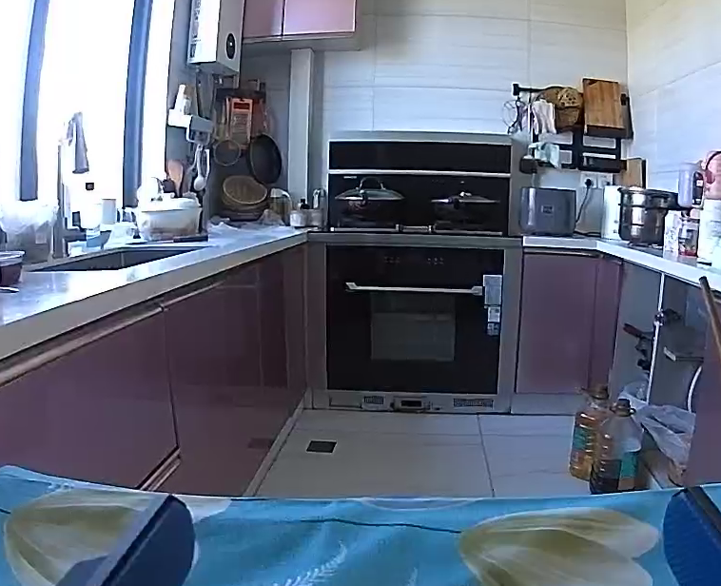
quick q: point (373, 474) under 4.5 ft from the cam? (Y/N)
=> N.
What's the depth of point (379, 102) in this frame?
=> 9.6 ft.
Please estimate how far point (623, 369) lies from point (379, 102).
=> 5.9 ft.
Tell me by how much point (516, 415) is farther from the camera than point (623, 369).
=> 1.5 ft.
